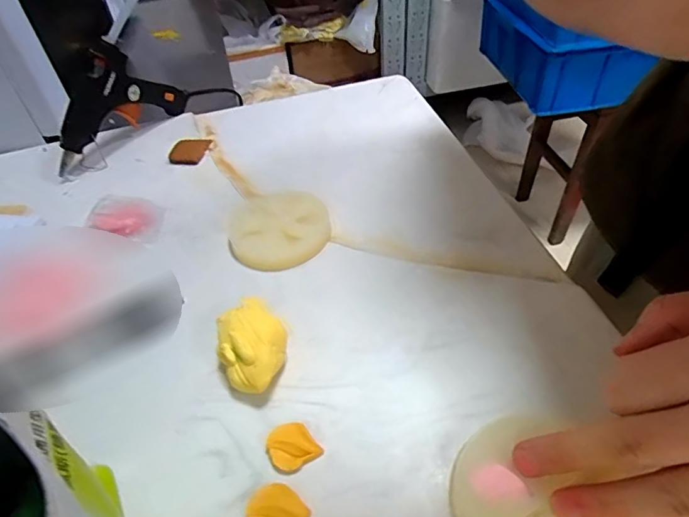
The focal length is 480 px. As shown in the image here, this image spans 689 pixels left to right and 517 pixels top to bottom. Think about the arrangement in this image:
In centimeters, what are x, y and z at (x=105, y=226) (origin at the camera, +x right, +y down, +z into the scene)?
(-18.9, -2.6, 37.7)

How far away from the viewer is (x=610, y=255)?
1.856 ft

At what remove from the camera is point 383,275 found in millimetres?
341

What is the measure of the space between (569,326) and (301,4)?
1820 mm

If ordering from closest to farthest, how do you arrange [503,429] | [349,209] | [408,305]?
1. [503,429]
2. [408,305]
3. [349,209]

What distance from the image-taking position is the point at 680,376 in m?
0.182

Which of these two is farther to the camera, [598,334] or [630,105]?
[630,105]

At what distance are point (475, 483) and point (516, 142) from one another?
5.746ft

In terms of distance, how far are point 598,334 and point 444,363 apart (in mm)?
94

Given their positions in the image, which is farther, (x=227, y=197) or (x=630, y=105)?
(x=630, y=105)

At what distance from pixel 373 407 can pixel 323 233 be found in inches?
5.69

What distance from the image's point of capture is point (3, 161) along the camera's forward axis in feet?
1.561

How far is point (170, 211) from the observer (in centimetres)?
39.9

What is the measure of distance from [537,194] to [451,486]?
152.5 cm

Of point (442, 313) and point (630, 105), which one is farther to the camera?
point (630, 105)

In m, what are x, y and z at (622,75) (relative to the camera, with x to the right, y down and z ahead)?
(0.622, -0.409, 1.064)

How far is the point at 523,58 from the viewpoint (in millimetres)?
1095

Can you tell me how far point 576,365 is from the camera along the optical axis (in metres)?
0.276

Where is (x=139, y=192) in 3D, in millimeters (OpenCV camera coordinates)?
(-178, -57, 411)

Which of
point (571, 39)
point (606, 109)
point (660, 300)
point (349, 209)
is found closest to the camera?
point (660, 300)

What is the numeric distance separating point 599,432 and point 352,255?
0.648 feet

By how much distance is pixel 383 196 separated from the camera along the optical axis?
0.394 m

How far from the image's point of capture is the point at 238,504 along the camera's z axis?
0.244 m
